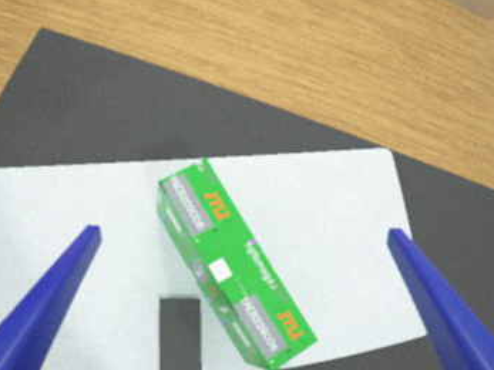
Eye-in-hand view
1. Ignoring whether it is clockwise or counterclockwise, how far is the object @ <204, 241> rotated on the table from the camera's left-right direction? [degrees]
58 degrees.
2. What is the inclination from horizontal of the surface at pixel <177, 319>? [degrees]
0 degrees.
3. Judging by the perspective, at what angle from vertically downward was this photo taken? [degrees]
22 degrees.
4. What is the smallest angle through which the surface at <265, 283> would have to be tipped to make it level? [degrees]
0 degrees.
